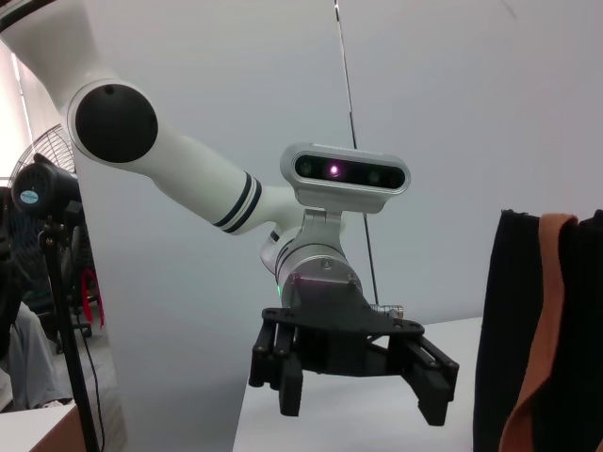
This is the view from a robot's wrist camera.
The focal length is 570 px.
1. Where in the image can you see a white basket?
No white basket in view, so I can't say.
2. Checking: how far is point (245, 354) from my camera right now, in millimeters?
837 millimetres
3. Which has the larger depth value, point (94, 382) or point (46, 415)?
point (94, 382)
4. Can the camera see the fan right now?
yes
